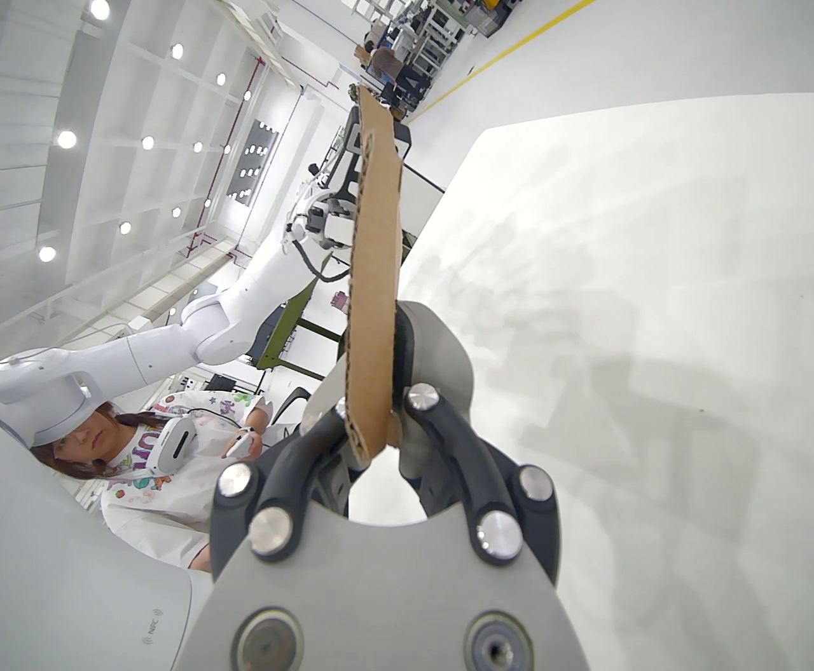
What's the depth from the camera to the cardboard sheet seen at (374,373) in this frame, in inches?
Around 3.5 in.
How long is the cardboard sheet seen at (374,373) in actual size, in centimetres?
Around 10.6 cm.
